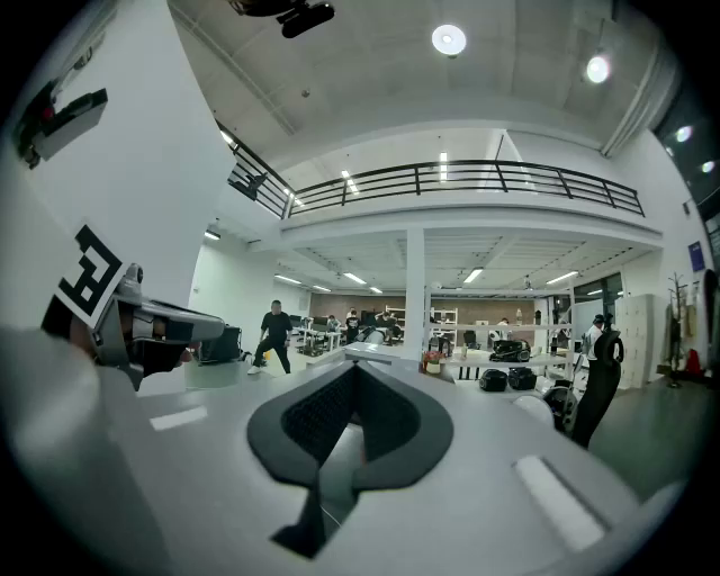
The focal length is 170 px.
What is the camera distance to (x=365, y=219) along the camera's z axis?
7.554 ft

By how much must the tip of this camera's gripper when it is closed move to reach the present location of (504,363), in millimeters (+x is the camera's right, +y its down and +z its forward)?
(1600, 827, 1319)

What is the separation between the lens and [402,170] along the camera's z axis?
8.200 feet

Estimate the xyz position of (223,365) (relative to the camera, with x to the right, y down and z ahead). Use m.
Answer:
(-2.454, 1.472, 2.418)

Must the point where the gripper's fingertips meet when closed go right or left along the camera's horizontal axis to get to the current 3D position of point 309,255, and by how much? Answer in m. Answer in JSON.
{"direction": "left", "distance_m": 1.123}

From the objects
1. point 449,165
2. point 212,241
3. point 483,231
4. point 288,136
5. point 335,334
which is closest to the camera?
point 483,231

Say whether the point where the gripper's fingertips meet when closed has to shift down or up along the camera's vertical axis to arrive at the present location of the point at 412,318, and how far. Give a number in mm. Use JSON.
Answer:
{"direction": "down", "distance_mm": 340}

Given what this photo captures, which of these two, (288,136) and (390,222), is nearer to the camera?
(390,222)

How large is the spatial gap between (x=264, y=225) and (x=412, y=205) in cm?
238.8

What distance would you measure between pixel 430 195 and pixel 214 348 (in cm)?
411.5

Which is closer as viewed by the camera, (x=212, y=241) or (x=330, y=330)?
(x=212, y=241)

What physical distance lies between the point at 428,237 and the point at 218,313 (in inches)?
166.38

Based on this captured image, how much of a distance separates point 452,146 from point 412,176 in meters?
2.975

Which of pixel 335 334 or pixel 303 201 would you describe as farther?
pixel 335 334

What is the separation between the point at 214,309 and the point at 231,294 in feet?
1.633

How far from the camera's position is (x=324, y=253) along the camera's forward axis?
3.941 m

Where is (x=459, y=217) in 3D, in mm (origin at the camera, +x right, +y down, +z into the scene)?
(1226, -808, 1827)

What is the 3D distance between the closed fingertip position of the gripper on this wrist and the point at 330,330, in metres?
5.735

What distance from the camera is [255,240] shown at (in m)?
3.370

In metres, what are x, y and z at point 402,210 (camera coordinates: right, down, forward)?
(0.569, -0.965, 2.113)

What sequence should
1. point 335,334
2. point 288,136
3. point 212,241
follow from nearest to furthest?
point 212,241
point 288,136
point 335,334

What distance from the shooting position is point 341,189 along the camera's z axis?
9.665 feet

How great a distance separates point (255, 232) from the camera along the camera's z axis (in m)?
2.507

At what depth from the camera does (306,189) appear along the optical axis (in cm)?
315.3

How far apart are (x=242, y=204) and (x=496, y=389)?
4.348 metres

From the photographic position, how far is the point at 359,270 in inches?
199.16

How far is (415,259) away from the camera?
194.5 centimetres
